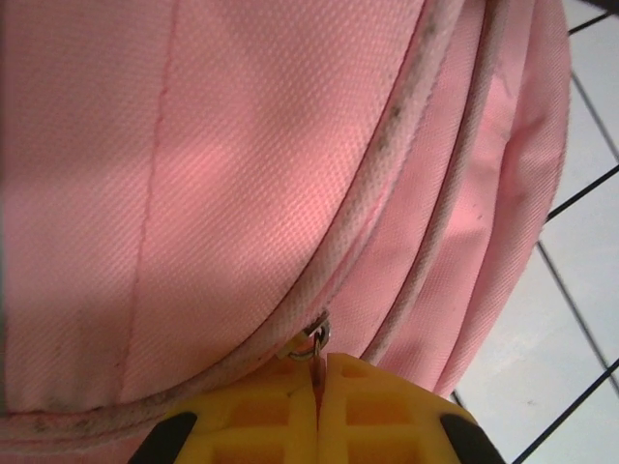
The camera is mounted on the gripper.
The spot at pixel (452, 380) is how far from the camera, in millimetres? Approximately 149 millimetres
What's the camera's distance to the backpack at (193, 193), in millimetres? Approximately 62 millimetres
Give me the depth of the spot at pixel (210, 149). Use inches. Approximately 2.4 inches
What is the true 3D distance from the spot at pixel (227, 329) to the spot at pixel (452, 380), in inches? Approximately 4.4 inches
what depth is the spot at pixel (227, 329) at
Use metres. Approximately 0.072 metres
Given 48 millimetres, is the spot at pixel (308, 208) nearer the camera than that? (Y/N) N
